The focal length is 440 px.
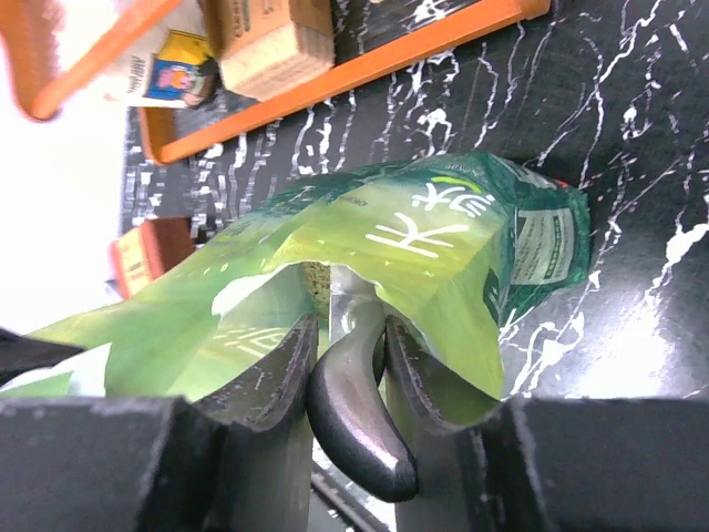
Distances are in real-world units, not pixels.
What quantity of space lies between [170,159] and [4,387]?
1.566 feet

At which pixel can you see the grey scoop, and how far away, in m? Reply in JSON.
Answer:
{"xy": [357, 426], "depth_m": 0.086}

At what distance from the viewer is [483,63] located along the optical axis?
1.045 feet

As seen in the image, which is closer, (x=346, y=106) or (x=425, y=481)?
(x=425, y=481)

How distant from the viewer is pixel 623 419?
0.109 ft

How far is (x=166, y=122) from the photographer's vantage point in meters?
0.570

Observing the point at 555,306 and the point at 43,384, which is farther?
the point at 555,306

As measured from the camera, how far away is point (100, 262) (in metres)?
0.782

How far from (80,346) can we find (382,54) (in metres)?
0.297

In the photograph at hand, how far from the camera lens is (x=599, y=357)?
0.970 ft

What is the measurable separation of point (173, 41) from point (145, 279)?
299mm

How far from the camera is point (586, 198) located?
0.938 ft

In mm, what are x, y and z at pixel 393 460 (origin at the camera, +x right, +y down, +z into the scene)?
(6, 35, 79)

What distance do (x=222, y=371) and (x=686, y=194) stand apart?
27.7 centimetres

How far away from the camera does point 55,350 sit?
0.158 metres

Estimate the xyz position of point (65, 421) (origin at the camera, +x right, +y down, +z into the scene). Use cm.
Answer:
(-2.3, 1.2, 3.3)

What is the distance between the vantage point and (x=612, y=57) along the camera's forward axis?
268 millimetres

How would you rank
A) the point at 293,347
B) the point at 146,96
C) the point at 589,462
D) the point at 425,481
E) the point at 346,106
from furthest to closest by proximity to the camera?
the point at 146,96 → the point at 346,106 → the point at 293,347 → the point at 425,481 → the point at 589,462
